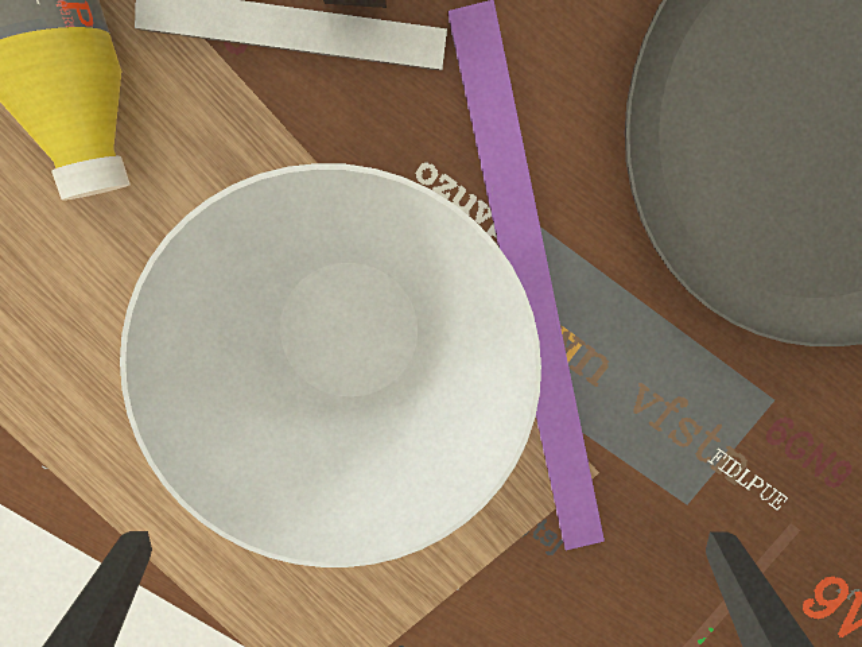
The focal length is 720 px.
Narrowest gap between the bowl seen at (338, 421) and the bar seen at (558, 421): 1.5 in
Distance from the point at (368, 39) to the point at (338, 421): 7.3 in
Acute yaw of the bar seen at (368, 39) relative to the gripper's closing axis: 7°
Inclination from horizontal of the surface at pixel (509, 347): 66°
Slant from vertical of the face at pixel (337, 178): 18°
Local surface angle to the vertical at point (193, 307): 28°
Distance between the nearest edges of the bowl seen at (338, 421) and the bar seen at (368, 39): 3.1 in
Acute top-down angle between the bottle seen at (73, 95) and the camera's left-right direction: 76°
